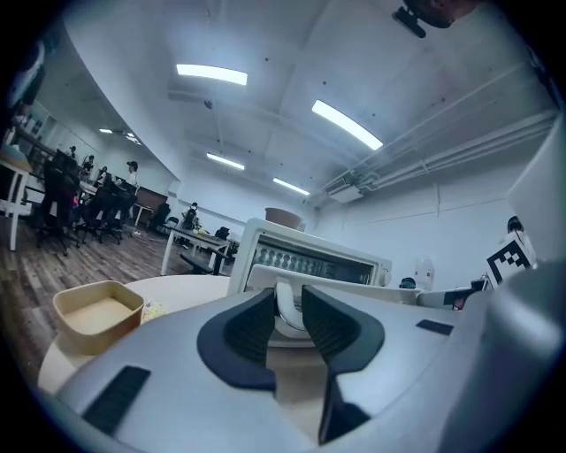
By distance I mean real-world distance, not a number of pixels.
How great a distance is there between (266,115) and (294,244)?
3.13 m

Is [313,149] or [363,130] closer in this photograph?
[363,130]

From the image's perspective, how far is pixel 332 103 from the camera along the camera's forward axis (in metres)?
1.82

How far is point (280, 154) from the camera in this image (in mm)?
3396

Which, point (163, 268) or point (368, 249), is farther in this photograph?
point (368, 249)

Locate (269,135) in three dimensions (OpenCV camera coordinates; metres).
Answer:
(-0.362, -2.110, 2.869)

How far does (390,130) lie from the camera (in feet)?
5.96

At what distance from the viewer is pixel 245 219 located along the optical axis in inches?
176.71

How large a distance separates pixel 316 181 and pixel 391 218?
8.130 feet

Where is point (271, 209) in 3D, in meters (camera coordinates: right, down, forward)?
(-0.034, -0.037, 0.343)

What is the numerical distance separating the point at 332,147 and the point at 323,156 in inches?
15.76

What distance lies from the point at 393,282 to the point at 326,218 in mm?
3189

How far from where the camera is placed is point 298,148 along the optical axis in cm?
302.4

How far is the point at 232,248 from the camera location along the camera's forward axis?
3956 millimetres

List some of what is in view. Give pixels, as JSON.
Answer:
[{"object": "white handle", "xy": [286, 299]}]

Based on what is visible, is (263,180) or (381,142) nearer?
(381,142)

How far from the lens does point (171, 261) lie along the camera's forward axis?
2145mm

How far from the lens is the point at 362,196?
345.1cm
